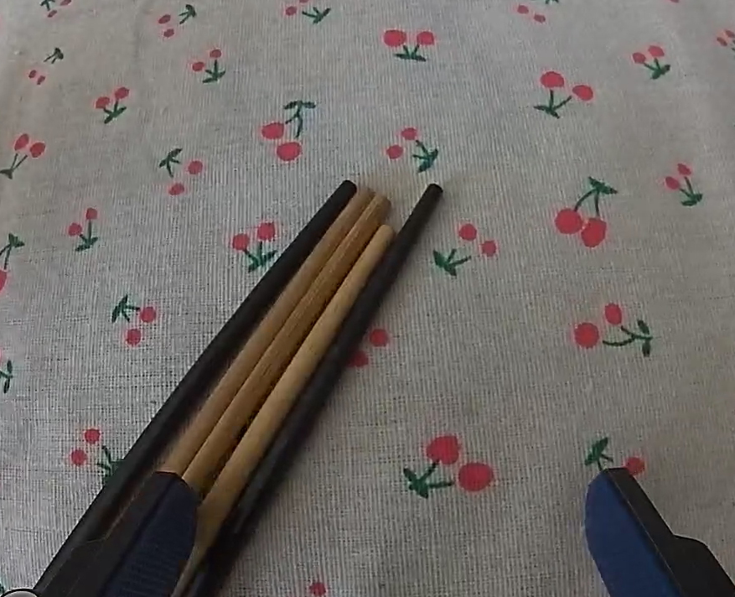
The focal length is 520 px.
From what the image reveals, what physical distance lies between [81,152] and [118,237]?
0.105 ft

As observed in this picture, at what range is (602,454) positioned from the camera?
0.393ft

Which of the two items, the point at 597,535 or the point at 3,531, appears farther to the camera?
the point at 3,531

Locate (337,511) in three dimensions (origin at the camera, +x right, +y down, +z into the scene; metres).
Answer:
(-0.006, 0.043, 0.121)

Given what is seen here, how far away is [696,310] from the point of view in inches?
5.01

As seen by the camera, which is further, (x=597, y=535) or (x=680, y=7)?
(x=680, y=7)

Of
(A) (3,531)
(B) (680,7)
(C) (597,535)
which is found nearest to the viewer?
(C) (597,535)

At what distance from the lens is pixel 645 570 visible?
8.3 centimetres

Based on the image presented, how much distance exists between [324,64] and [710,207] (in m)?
0.11

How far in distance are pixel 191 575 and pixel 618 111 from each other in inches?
5.88

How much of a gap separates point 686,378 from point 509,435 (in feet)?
0.14

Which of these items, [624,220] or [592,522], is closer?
[592,522]

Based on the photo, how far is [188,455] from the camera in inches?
4.92

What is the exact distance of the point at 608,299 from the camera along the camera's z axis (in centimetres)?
13.0

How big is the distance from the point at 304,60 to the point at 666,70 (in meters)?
0.10

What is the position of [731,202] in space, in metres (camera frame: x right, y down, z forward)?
(0.090, -0.024, 0.135)

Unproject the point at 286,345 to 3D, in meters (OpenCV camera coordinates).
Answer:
(-0.017, 0.010, 0.131)

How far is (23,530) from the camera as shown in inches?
4.91

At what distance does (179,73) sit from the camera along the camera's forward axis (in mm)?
161

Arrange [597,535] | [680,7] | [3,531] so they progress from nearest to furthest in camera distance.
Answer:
[597,535] < [3,531] < [680,7]

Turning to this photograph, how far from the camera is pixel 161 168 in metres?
0.15

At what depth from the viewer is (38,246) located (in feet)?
0.49

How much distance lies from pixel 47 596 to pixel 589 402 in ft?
0.36
